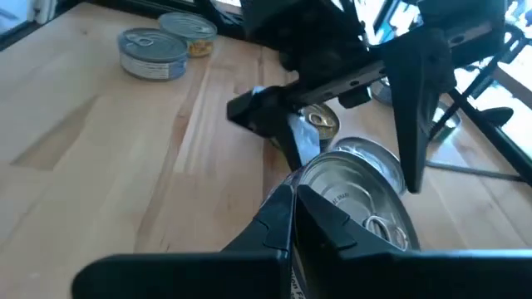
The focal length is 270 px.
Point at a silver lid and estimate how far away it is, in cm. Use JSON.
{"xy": [146, 44], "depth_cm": 34.3}
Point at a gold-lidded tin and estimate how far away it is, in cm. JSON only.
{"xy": [320, 116], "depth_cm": 32.8}
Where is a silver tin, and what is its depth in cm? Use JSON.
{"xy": [383, 160], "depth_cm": 29.9}
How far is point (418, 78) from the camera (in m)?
0.142
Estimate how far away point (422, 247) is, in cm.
26.9
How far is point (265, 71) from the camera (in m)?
0.443
